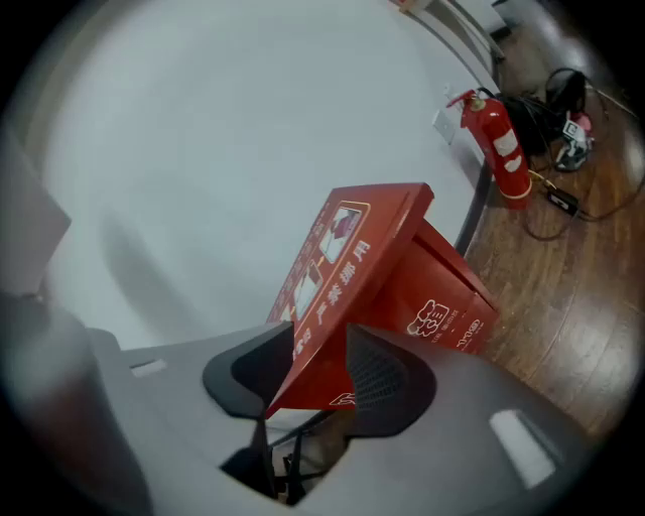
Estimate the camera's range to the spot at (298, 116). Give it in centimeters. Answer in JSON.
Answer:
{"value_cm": 32.4}
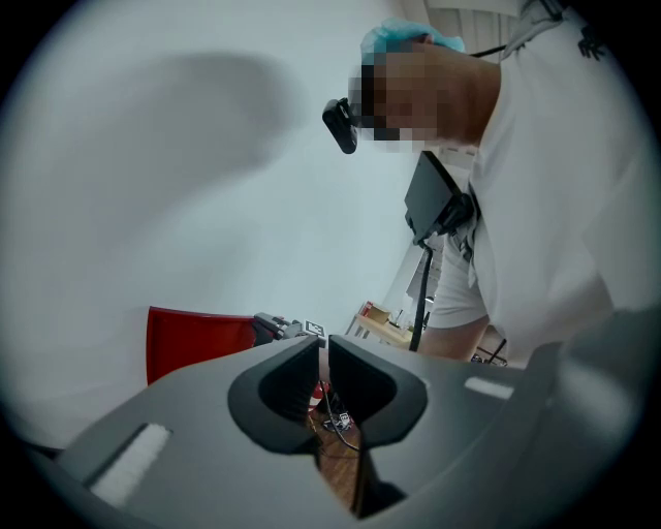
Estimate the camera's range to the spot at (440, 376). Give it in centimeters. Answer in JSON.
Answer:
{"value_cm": 4.9}
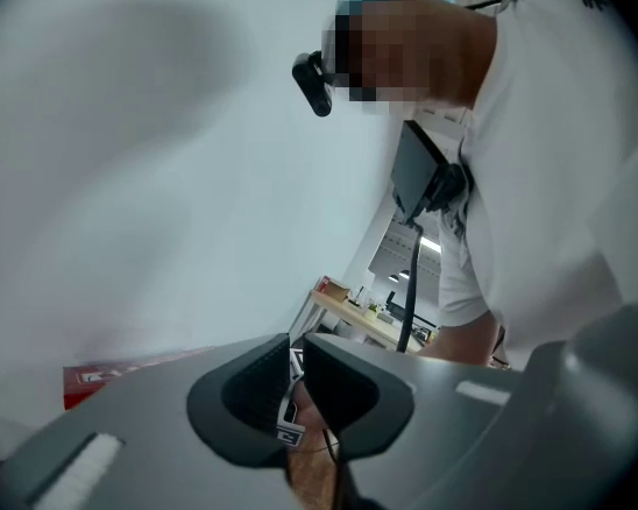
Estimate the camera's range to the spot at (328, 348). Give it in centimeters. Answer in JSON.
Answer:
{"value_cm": 8.6}
